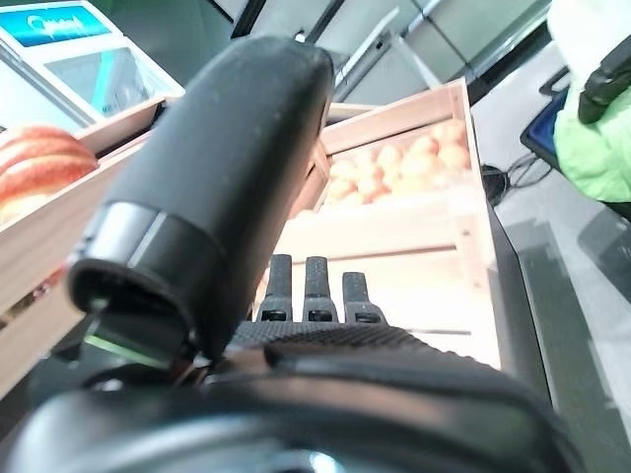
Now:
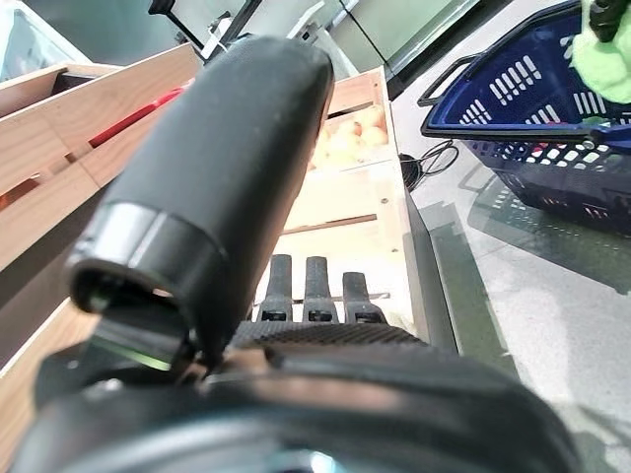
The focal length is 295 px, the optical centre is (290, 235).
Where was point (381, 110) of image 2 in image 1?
[462, 126]
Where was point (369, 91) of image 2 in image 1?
[448, 104]
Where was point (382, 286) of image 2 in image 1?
[462, 324]
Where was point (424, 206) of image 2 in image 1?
[511, 224]
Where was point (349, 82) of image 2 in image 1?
[426, 96]
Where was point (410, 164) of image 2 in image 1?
[495, 176]
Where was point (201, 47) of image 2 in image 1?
hidden
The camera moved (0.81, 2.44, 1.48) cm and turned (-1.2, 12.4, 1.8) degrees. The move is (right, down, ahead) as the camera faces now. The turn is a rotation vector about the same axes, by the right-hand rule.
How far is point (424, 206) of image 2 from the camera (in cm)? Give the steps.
Same point in image 1: (511, 224)
Lens distortion: small
With the camera's turn undone = (511, 224) rotated by (1.2, -12.4, -1.8) degrees = (424, 214)
Disparity in y = 214 - 206 = 8 px, too small to triangulate
Depth by eye ~ 96.2 cm
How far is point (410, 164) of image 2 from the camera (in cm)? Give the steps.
Same point in image 1: (495, 176)
Lens distortion: small
With the camera's turn undone = (495, 176) rotated by (1.2, -12.4, -1.8) degrees = (410, 172)
Disparity in y = 172 - 164 = 8 px, too small to triangulate
Depth by eye ~ 114.2 cm
